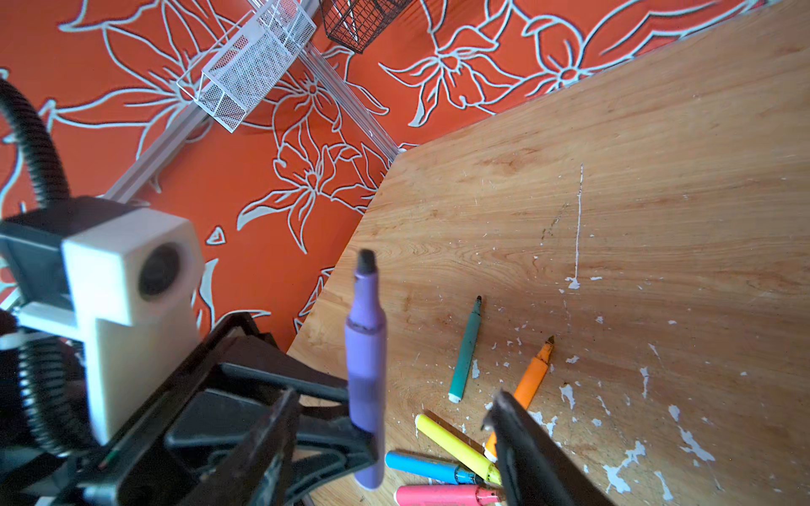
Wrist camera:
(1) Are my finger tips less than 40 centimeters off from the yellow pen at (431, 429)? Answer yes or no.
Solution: yes
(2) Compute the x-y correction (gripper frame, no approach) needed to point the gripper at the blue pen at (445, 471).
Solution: 5.2 centimeters right; 22.8 centimeters down
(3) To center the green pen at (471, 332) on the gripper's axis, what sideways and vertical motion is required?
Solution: 9.5 centimeters right; 15.9 centimeters down
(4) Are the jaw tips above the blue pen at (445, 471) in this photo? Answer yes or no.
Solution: yes
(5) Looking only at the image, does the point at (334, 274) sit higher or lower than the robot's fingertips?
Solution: higher
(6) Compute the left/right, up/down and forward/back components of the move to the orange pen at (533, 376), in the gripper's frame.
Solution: 13.5 centimeters right; 14.2 centimeters down; 12.8 centimeters forward
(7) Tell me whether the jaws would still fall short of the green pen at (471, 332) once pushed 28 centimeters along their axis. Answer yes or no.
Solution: no
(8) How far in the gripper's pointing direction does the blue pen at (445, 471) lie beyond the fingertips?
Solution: about 9.4 centimeters
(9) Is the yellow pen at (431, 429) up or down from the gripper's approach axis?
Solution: down
